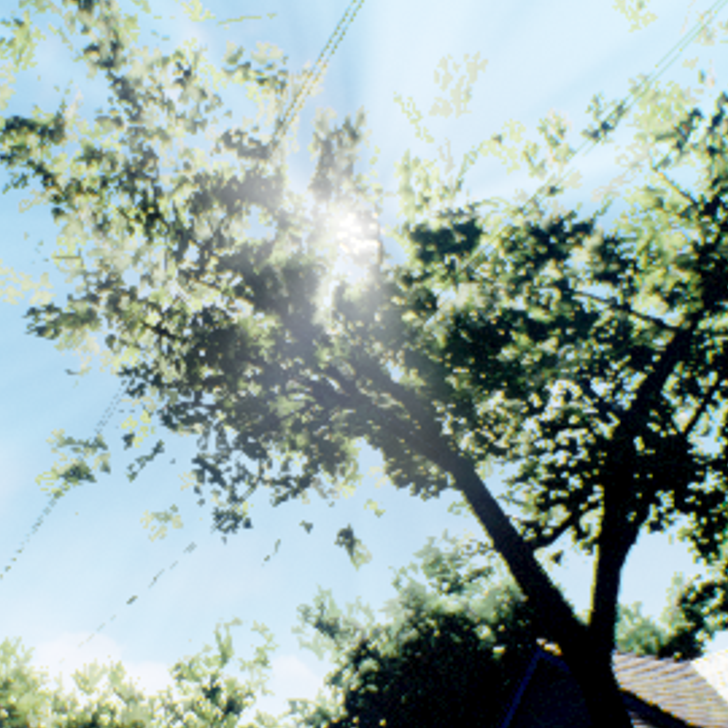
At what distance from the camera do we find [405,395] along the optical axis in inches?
578

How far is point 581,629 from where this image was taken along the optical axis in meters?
11.4

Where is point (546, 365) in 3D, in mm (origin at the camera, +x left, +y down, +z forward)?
(-3224, 134, 17359)

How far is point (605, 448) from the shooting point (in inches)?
430

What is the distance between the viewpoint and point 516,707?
22585mm

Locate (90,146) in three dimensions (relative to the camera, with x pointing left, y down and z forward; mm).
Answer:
(4444, -3411, 13471)

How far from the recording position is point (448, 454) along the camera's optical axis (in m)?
14.1

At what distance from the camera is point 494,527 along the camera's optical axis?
1284 centimetres

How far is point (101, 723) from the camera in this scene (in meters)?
36.3

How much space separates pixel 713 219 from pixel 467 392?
5.10 m

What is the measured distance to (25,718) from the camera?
32.4 metres

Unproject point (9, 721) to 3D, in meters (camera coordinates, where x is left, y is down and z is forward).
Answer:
(14.83, 14.97, 32.79)

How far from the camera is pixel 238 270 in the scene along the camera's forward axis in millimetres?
11063
